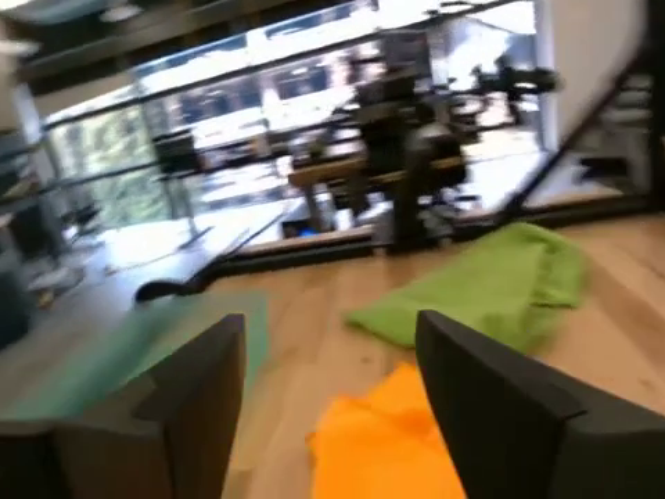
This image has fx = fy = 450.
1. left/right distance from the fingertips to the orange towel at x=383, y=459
With respect to the gripper tips, the lateral displacement of the orange towel is 5.7 centimeters right.
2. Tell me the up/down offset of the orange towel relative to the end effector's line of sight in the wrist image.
In the wrist camera image, the vertical offset of the orange towel from the gripper's pointing line is 18.7 centimeters down.
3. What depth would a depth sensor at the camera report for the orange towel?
The orange towel has a depth from the camera of 31.3 centimeters.
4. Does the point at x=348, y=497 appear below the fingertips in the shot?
Yes.
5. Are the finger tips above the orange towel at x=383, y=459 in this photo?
Yes.
